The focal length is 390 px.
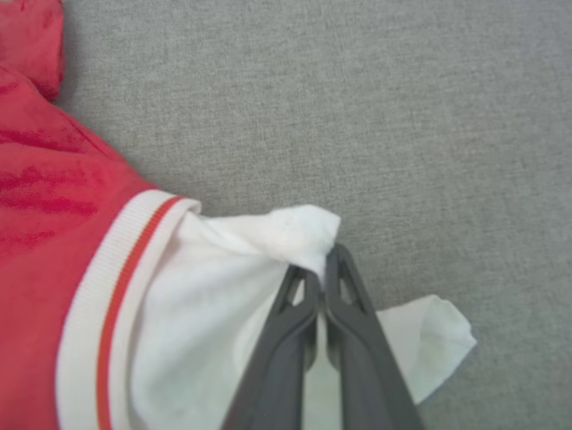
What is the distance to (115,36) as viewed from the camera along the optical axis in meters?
0.193

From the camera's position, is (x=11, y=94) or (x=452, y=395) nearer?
(x=452, y=395)

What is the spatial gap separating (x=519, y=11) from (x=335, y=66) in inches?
3.86

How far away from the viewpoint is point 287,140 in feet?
0.549

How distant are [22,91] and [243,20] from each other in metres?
0.101

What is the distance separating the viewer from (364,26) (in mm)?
184

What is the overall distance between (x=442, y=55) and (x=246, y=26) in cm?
9.4

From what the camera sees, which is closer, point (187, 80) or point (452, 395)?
point (452, 395)

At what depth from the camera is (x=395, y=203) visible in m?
0.154

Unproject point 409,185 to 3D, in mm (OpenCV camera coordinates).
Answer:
(51, -12, 156)

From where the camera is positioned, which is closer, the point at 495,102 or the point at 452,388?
the point at 452,388

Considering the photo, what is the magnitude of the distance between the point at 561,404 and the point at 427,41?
16.3cm

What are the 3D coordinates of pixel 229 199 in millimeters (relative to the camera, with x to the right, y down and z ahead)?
(-23, -6, 160)

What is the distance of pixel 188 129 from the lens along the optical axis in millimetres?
173

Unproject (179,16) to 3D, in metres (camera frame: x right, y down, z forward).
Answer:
(-0.051, -0.096, 0.194)

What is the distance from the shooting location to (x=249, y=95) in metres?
0.176

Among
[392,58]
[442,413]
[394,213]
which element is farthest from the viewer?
[392,58]

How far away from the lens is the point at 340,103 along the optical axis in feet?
0.560

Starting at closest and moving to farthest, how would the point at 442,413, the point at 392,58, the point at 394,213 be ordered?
the point at 442,413
the point at 394,213
the point at 392,58

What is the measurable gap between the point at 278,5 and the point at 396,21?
0.058m

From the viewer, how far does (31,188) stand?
0.557 feet

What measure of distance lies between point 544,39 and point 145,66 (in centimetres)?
19.0

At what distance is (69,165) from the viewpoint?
0.165 metres
